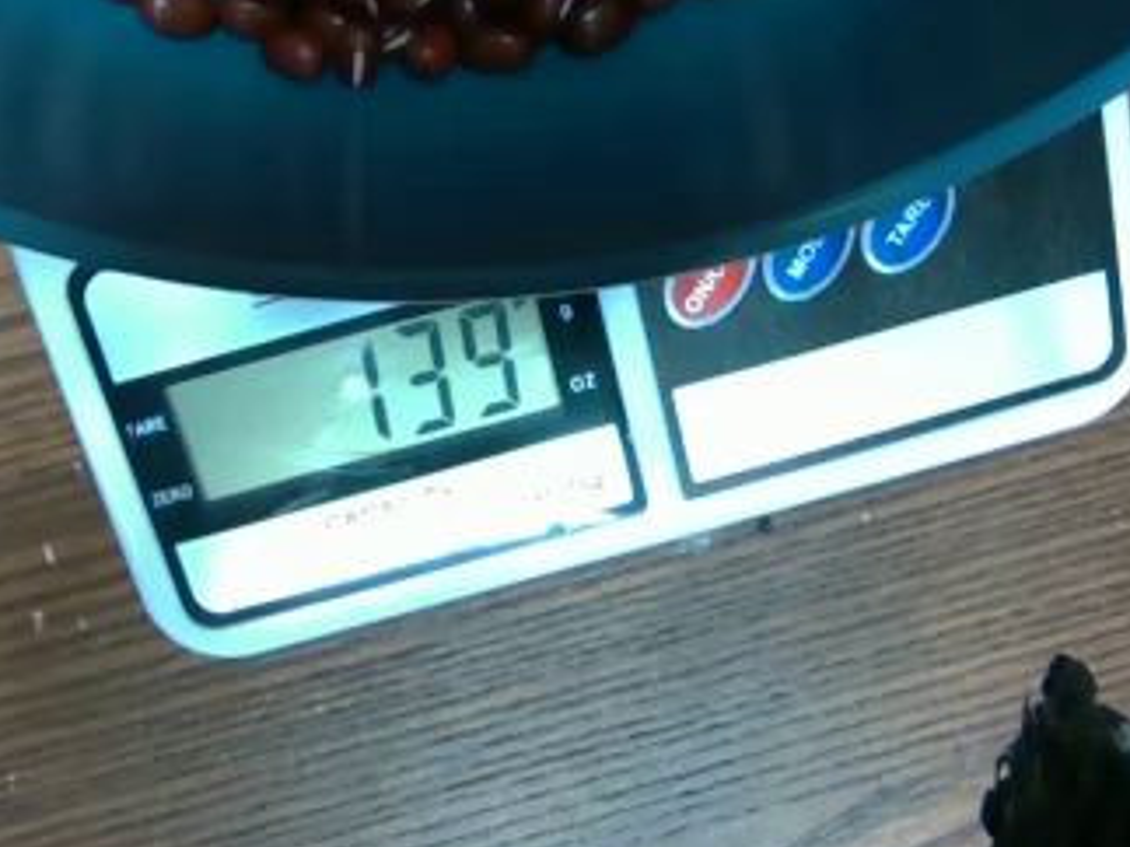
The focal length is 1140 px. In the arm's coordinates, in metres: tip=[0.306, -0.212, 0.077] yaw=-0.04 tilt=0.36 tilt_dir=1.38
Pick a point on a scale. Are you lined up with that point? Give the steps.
Scale: at (369, 456)
Where the gripper would land: (459, 535)
Error right in the picture ≈ -0.012 m
Error up in the picture ≈ 0.012 m
Picture right, in the arm's axes = (cos(yaw), sin(yaw)) = (cos(-0.04), sin(-0.04)) = (0.999, -0.040)
Picture up, in the arm's axes = (-sin(yaw), cos(yaw)) = (0.040, 0.999)
Move = error right * picture right + error up * picture up = -0.012 * (0.999, -0.040) + 0.012 * (0.040, 0.999) = (-0.012, 0.012) m
New position = tip + move = (0.306, -0.212) + (-0.012, 0.012) = (0.294, -0.200) m
Distance to move = sqrt((-0.012)^2 + 0.012^2) = 0.017 m
Lined up (within 0.02 m)? 0.017 < 0.02, so yes
